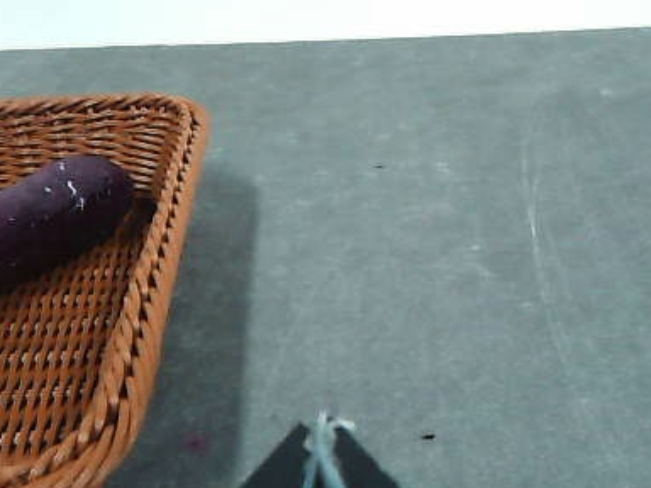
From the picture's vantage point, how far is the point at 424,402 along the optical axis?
0.305m

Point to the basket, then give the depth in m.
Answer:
(136, 348), 0.239 m

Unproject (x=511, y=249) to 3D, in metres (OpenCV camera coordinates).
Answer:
(0.098, 0.003, 0.405)

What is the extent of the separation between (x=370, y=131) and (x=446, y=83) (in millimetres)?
116

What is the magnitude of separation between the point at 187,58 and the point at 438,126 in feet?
0.860

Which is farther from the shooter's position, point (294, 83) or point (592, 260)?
point (294, 83)

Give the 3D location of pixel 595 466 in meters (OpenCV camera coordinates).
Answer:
(0.098, 0.081, 0.274)

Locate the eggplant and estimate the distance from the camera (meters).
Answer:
(0,236), 0.325 meters

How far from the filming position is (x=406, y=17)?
0.730 metres

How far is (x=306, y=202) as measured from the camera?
0.455 m

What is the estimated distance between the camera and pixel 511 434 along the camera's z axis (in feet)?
0.947

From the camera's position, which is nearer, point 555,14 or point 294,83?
point 294,83

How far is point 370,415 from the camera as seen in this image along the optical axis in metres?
0.299

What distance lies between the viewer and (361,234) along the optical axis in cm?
42.2

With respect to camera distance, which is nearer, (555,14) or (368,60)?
(368,60)

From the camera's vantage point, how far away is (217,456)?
0.922ft

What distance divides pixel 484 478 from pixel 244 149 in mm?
314

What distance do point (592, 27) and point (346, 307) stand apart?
1.695ft

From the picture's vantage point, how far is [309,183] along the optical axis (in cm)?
47.8
